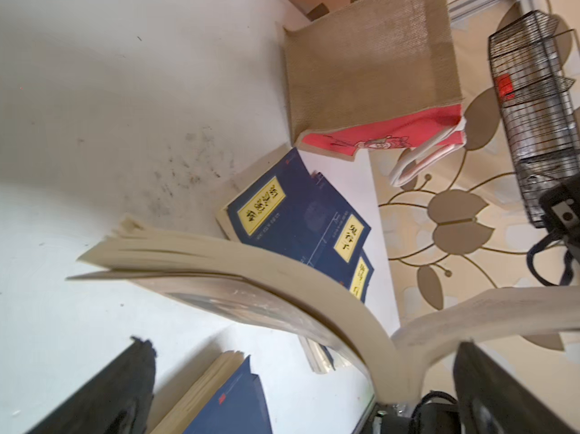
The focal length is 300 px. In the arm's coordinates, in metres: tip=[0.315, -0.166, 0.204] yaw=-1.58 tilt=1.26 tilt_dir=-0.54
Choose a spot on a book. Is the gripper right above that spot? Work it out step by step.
Book: at (217, 422)
Spot straight below the gripper: (46, 357)
Error right in the picture ≈ 0.118 m
Error up in the picture ≈ -0.043 m
Picture right, in the arm's axes = (cos(yaw), sin(yaw)) = (cos(-1.58), sin(-1.58)) = (-0.009, -1.000)
Picture up, in the arm's axes = (-sin(yaw), cos(yaw)) = (1.000, -0.009)
Move = error right × picture right + error up × picture up = 0.118 × (-0.009, -1.000) + (-0.043) × (1.000, -0.009) = (-0.044, -0.118) m
New position = tip + move = (0.315, -0.166) + (-0.044, -0.118) = (0.271, -0.284) m
Distance to move = √((-0.044)² + (-0.118)²) = 0.126 m
Lined up (within 0.02 m)? 0.126 ≥ 0.02, so no
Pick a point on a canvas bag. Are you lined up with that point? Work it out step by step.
Canvas bag: at (370, 62)
Spot straight below the gripper: (46, 357)
Error right in the picture ≈ 0.216 m
Error up in the picture ≈ 0.350 m
Picture right, in the arm's axes = (cos(yaw), sin(yaw)) = (cos(-1.58), sin(-1.58)) = (-0.009, -1.000)
Picture up, in the arm's axes = (-sin(yaw), cos(yaw)) = (1.000, -0.009)
Move = error right × picture right + error up × picture up = 0.216 × (-0.009, -1.000) + 0.350 × (1.000, -0.009) = (0.348, -0.219) m
New position = tip + move = (0.315, -0.166) + (0.348, -0.219) = (0.663, -0.385) m
Distance to move = √(0.348² + (-0.219)²) = 0.411 m
Lined up (within 0.02 m)? 0.411 ≥ 0.02, so no
